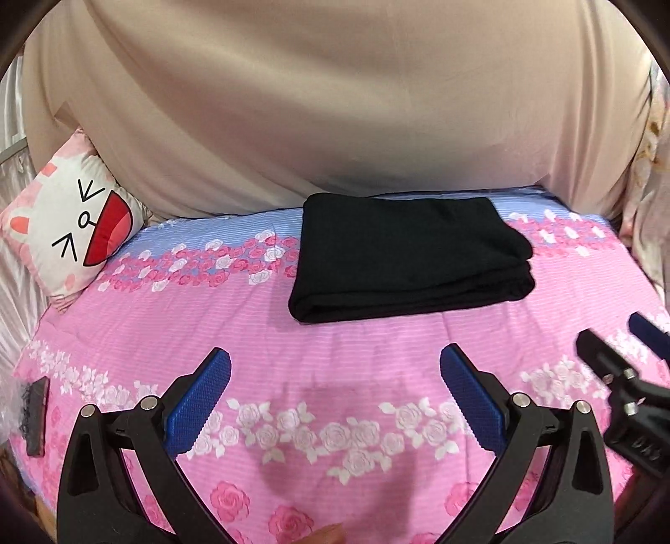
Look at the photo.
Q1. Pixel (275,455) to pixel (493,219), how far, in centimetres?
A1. 38.0 centimetres

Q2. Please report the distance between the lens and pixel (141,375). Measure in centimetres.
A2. 24.0 centimetres

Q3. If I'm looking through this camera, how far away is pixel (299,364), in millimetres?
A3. 249 millimetres

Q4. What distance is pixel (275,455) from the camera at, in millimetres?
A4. 176 millimetres

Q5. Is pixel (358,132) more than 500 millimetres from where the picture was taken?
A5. no

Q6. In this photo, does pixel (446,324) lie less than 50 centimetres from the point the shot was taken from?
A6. yes

